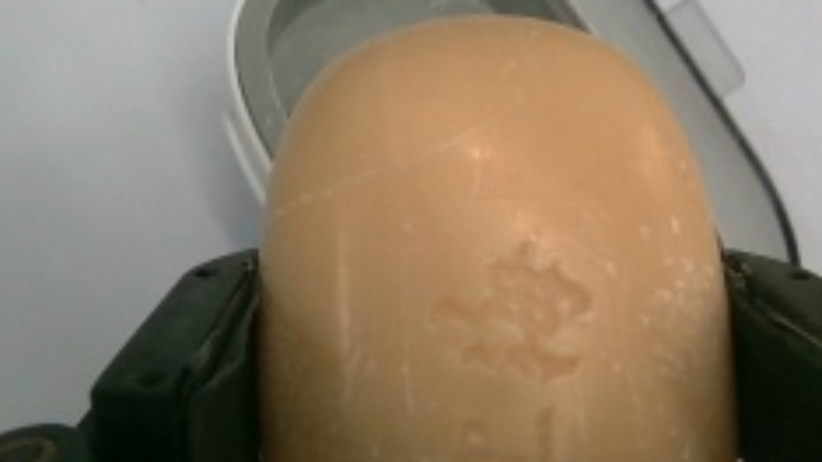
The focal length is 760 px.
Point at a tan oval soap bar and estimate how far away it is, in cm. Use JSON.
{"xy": [498, 390], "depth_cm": 7.0}
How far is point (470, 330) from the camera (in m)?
0.07
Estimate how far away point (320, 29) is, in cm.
16.4
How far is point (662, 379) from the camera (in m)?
0.07
